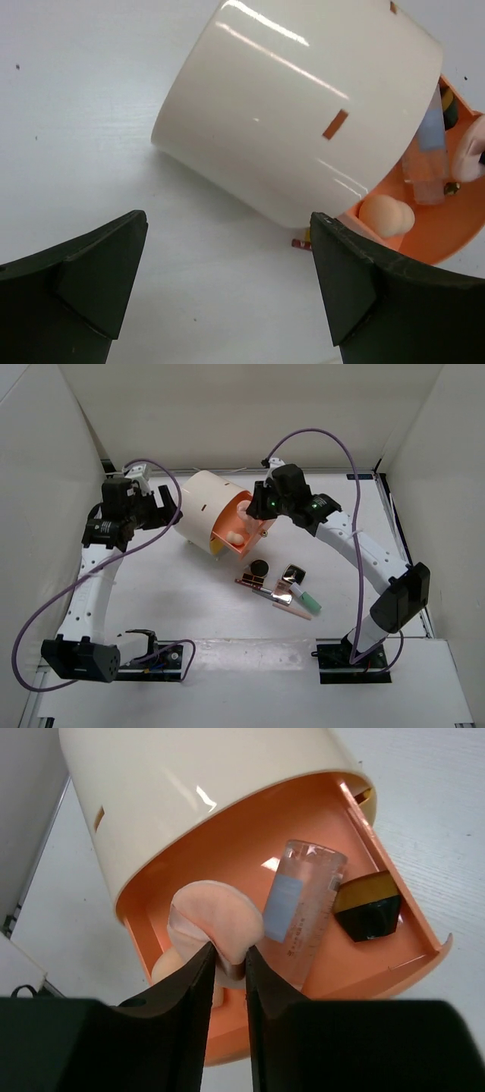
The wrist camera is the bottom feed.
Which object lies further away from the lens, the peach puff at (x=215, y=917) or the black jar at (x=368, y=914)? Answer: The black jar.
Which object lies further away from the lens, the spot at (x=310, y=770) or the spot at (x=233, y=879)? Answer: The spot at (x=233, y=879).
Which object lies further away from the lens, the spot at (x=119, y=752) or the spot at (x=135, y=905)? Answer: The spot at (x=135, y=905).
Which object lies further away from the lens, the spot at (x=265, y=915) or the spot at (x=223, y=1075)? Answer: The spot at (x=223, y=1075).
How far into the scene is the spot at (x=378, y=746), counting from the camera? Measure in inches. Answer: About 14 in.
